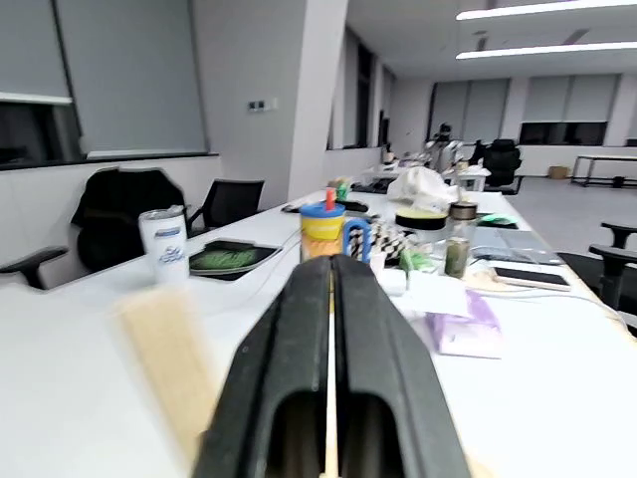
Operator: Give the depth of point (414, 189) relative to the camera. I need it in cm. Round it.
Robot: 157 cm
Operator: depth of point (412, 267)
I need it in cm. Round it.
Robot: 71 cm
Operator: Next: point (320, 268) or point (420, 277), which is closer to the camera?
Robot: point (320, 268)
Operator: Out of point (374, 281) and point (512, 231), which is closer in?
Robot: point (374, 281)
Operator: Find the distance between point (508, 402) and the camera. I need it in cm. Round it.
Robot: 39 cm
